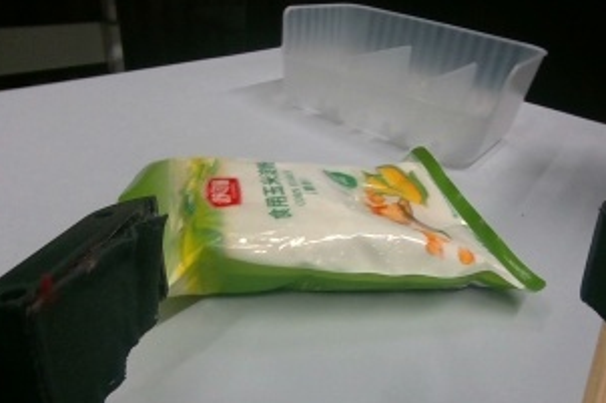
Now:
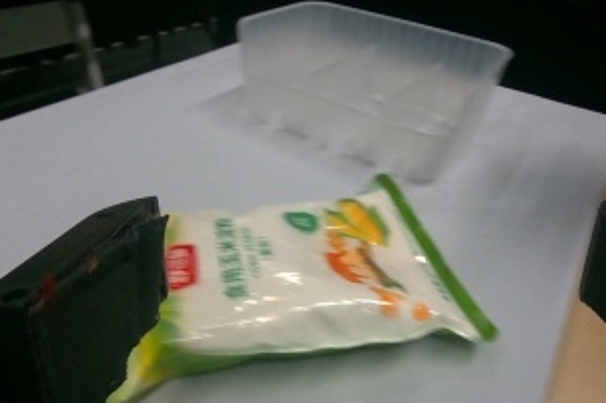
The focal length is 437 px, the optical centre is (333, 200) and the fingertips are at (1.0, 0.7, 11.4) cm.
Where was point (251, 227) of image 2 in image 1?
[293, 171]
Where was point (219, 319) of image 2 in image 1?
[264, 233]
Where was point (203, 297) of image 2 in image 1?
[247, 215]
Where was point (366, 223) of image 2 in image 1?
[405, 185]
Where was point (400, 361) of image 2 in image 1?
[443, 308]
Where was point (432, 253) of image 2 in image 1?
[472, 217]
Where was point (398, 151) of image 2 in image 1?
[433, 137]
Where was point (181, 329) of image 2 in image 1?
[225, 237]
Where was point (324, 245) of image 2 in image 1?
[364, 198]
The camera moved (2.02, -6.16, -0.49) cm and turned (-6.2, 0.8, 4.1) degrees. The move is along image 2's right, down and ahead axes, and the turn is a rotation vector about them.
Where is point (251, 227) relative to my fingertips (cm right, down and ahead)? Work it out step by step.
Match in image 1: (293, 171)
Lens distortion: small
With the camera's turn undone = (293, 171) rotated by (6.2, -0.8, -4.1) degrees = (283, 126)
Shift in y = 126 - 227 = -101 px
Pixels from centre = 126 - 200 = -74 px
Depth = (focal length × move down - pixels from centre × move ahead) / shift = (437 × (-6.16) - (-74) × (-0.49)) / (-101) = (-2691.92 - 36.26) / (-101) = -2728.18 / (-101) = 27.0 cm
Right of the camera = (x - centre x) × depth / focal length = (251 - 333) × 27.0 / 437 = -5.1 cm
Down from the camera = (y - centre y) × depth / focal length = (227 - 200) × 27.0 / 437 = 1.7 cm
Offset = (right, down, depth) - fingertips = (-5.1, 1.7, 27.0) - (1.0, 0.7, 11.4) = (-6.1, 1.0, 15.6) cm
Is that point where the fingertips would close? no
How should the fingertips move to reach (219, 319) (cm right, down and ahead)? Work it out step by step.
Match in image 1: (264, 233)
Lens distortion: small
With the camera's turn undone = (264, 233) rotated by (6.2, -0.8, -4.1) degrees = (259, 191)
Shift in y = 191 - 319 = -128 px
Pixels from centre = 191 - 200 = -9 px
Depth = (focal length × move down - pixels from centre × move ahead) / shift = (437 × (-6.16) - (-9) × (-0.49)) / (-128) = (-2691.92 - 4.41) / (-128) = -2696.33 / (-128) = 21.1 cm
Right of the camera = (x - centre x) × depth / focal length = (219 - 333) × 21.1 / 437 = -5.5 cm
Down from the camera = (y - centre y) × depth / focal length = (319 - 200) × 21.1 / 437 = 5.7 cm
Offset = (right, down, depth) - fingertips = (-5.5, 5.7, 21.1) - (1.0, 0.7, 11.4) = (-6.5, 5.0, 9.7) cm
Is that point where the fingertips would close? no
